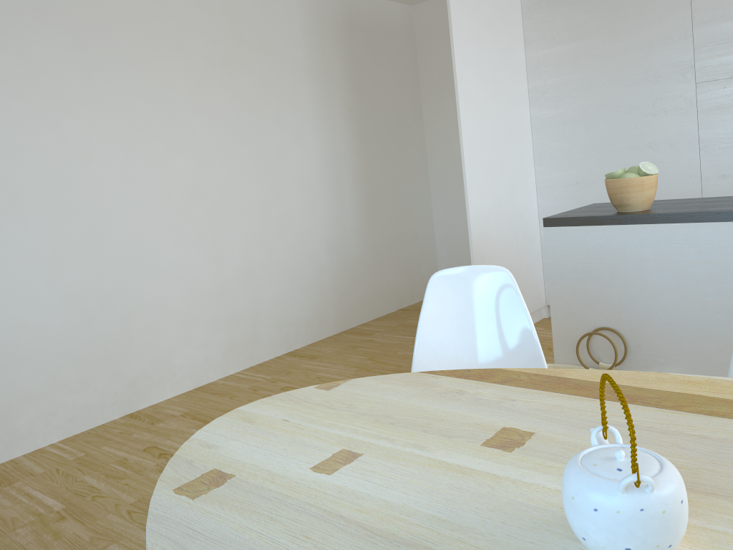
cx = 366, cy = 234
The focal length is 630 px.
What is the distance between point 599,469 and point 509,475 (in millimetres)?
256

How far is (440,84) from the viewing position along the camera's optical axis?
5762 mm

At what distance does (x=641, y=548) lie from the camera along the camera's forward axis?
28.8 inches

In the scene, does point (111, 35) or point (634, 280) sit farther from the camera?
point (111, 35)

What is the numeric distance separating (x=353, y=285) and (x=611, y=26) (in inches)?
105

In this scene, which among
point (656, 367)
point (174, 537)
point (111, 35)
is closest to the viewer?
point (174, 537)

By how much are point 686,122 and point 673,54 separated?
436 millimetres

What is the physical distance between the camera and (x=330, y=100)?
4.98 m

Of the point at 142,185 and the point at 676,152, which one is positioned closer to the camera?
the point at 142,185

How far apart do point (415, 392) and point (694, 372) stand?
154 centimetres

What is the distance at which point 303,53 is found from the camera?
4765 mm

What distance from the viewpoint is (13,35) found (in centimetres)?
322

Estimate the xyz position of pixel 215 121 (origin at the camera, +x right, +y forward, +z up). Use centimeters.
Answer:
(-99, 415, 74)

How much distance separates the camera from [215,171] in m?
4.14

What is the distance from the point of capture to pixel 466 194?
3941 millimetres

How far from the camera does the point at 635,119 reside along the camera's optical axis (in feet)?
13.6

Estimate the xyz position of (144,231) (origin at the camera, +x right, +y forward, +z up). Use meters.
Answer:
(-1.31, 3.75, 0.02)

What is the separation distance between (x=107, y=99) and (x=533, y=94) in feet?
9.38

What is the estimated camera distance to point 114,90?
3621mm

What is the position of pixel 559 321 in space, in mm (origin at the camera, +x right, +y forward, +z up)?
(841, 2762, -379)

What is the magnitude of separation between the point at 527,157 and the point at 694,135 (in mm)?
1083

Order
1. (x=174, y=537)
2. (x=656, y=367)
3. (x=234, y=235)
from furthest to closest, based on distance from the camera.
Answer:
(x=234, y=235) > (x=656, y=367) > (x=174, y=537)

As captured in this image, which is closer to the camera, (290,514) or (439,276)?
(290,514)
